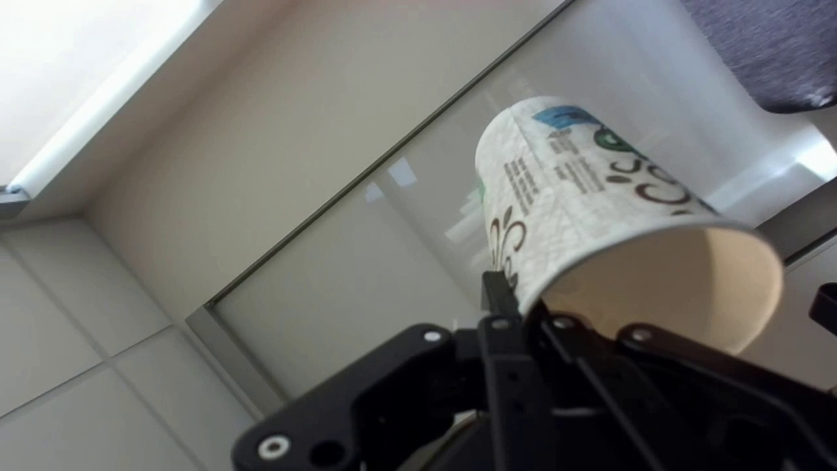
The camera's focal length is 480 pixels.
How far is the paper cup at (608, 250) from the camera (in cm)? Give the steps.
True span: about 12.1 cm
Opposite edges: (476, 157), (744, 347)
Span in pixels = sqrt((744 - 476)^2 + (347 - 157)^2) = 329 px
Depth = focal length * true span / span in pixels = 480 * 12.1 / 329 = 17.7 cm
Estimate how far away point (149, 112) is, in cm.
137.1
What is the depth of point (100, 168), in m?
1.413
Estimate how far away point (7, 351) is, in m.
1.085
